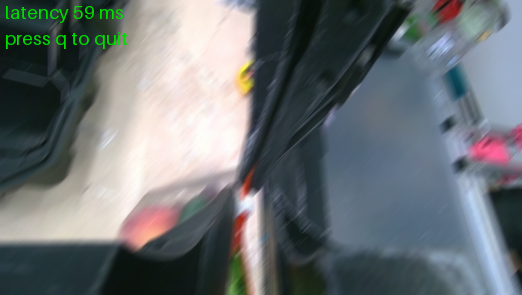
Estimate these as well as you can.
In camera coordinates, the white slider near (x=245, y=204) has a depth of 15 cm.
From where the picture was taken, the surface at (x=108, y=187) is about 37 cm away.
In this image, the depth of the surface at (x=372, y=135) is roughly 59 cm.
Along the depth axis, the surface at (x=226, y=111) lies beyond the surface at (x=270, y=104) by 35 cm.
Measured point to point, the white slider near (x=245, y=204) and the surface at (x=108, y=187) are 30 cm apart.
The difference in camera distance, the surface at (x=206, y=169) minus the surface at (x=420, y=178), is -17 cm.
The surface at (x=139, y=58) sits 46 cm from the camera.
